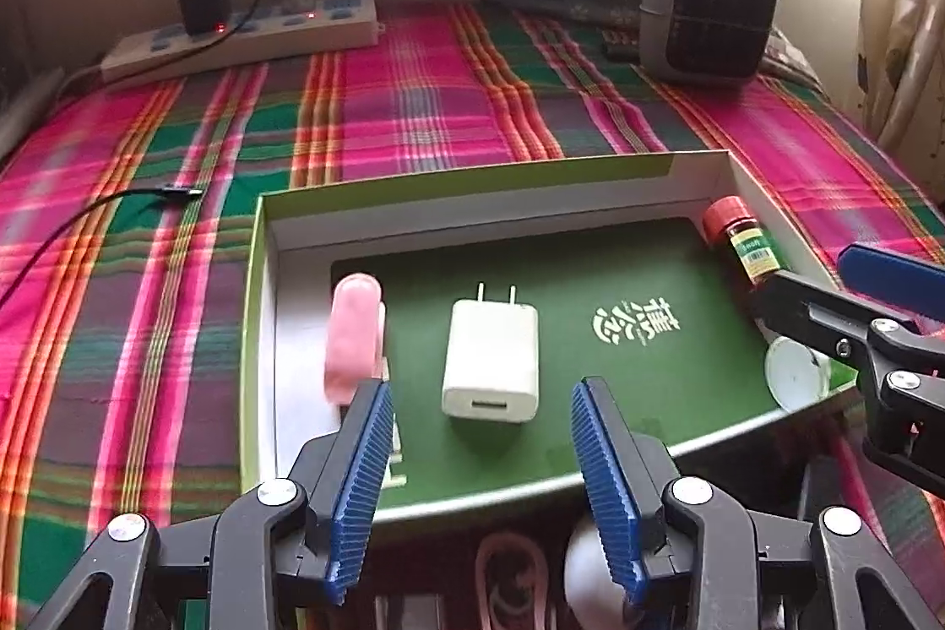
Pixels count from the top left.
Which side of the power strip, right or left in the camera view, faces away from the white charger?
left
If they were exactly equal in size, which would fill less of the frame: the pink clip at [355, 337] or the power strip?
the power strip
If you covered the right half of this photo with your hand, would most of the plaid cloth at [92, 405] still be visible?
yes
If this photo were rotated 180 degrees, which would then sit nearer the top edge, the pink clip or the power strip?
the pink clip
Knock the power strip into the white charger: which way does the white charger go on camera, left or right?
right
